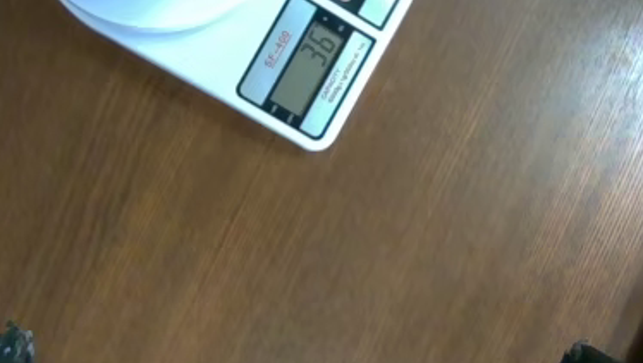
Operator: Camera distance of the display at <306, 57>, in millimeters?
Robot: 316 mm.
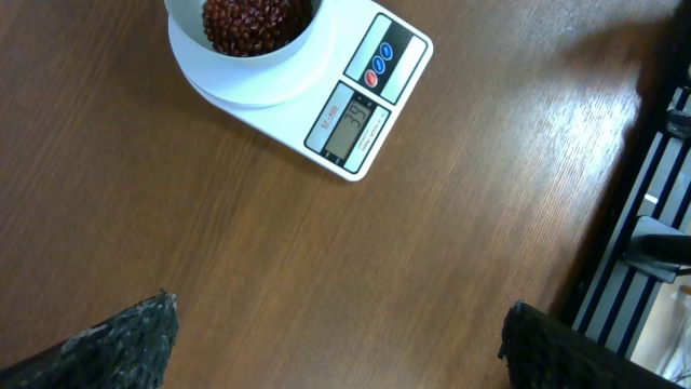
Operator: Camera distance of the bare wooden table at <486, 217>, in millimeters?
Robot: 335 mm.
